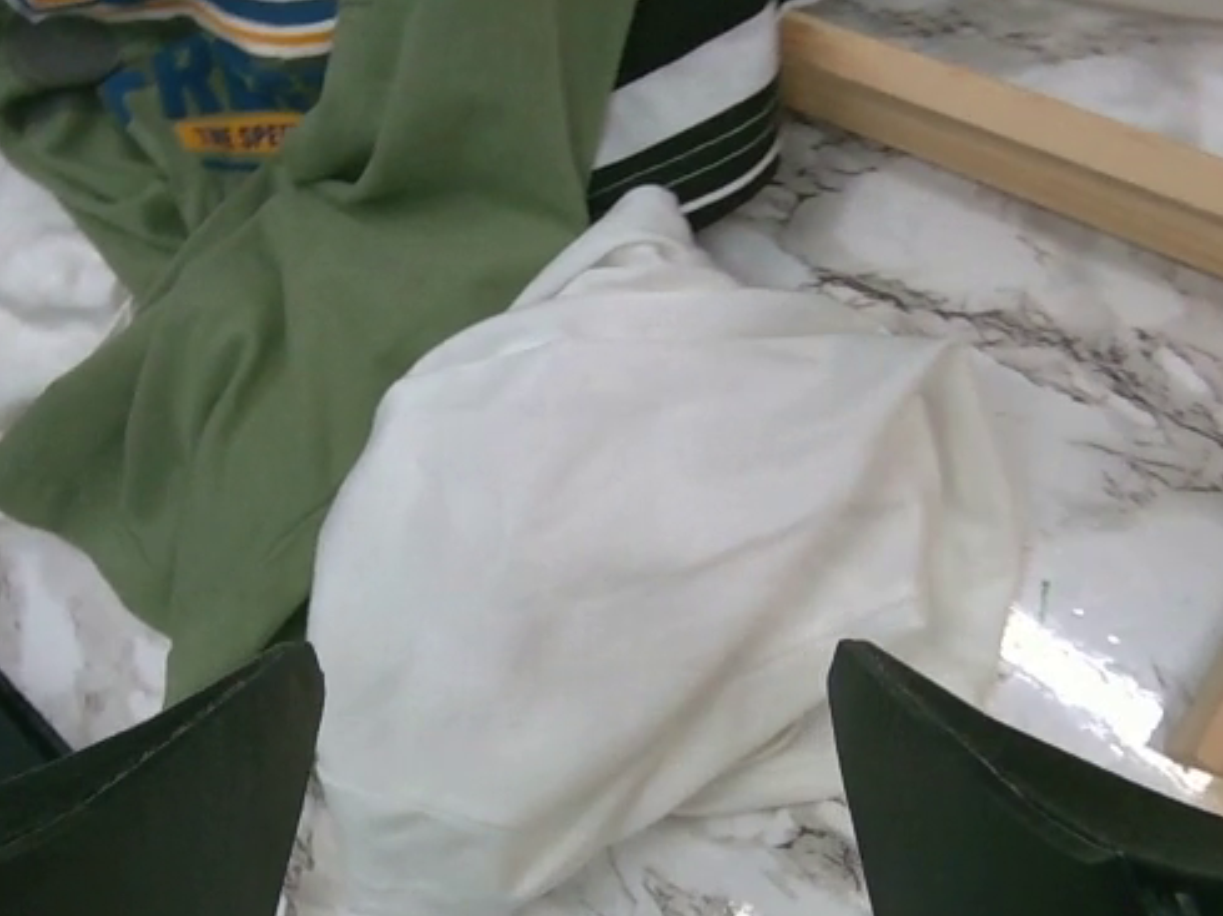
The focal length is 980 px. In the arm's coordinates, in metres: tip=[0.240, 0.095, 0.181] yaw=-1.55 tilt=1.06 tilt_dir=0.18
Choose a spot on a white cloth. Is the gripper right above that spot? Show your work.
White cloth: pixel (617, 517)
Spot straight below the gripper: (714, 684)
Error right in the image ≈ -0.022 m
Error up in the image ≈ 0.045 m
Image right, in the arm's axes = (cos(yaw), sin(yaw)) = (cos(-1.55), sin(-1.55)) = (0.021, -1.000)
Image up, in the arm's axes = (-sin(yaw), cos(yaw)) = (1.000, 0.021)
Move = error right × image right + error up × image up = -0.022 × (0.021, -1.000) + 0.045 × (1.000, 0.021) = (0.045, 0.023) m
Goal = tip + move = (0.240, 0.095) + (0.045, 0.023) = (0.285, 0.118) m
Length of the move = √(0.045² + 0.023²) = 0.051 m
Lined up (within 0.02 m)? 0.051 ≥ 0.02, so no
